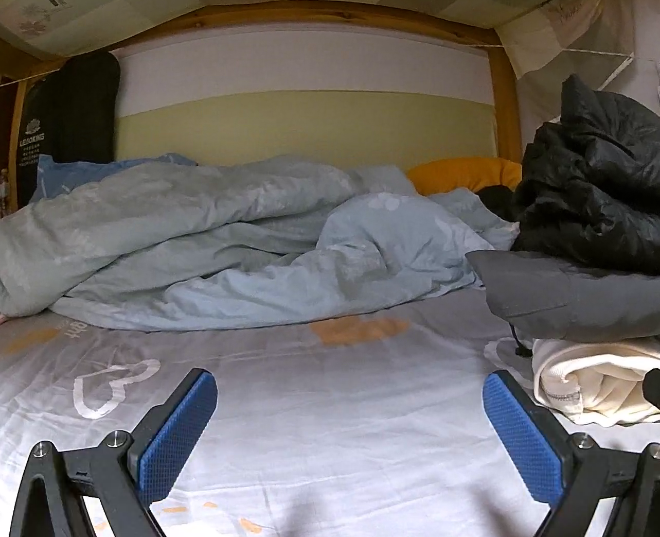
Input: For my depth test, please say which of point (x=477, y=91) and the white patterned sheet located at (x=324, y=398) is the farther object.
Output: Point (x=477, y=91).
Input: How far off is the cream garment located at (x=605, y=384) from point (x=196, y=82)? Measure in millimeters.
Output: 1241 millimetres.
Input: How much distance lies between the white patterned sheet located at (x=324, y=398) and the grey garment located at (x=617, y=295), point to point? Measure in millimeters.
Output: 266 millimetres.
Input: how far away is the rumpled pale blue duvet located at (x=206, y=239) from the camera in this shot
Measure in millimeters.
Output: 606 millimetres.
Input: How far is point (x=261, y=439) beyond the grey garment located at (x=617, y=295) as seen from the camera? Measure in millimeters.
Output: 98 millimetres.
Input: Estimate how far from the lens the orange pillow located at (x=463, y=172) is. Measure in millimeters.
Output: 935 millimetres.
Input: how far away is the cream garment located at (x=605, y=384) from the camera in this shot
Measure in millimeters.
Output: 171 millimetres.
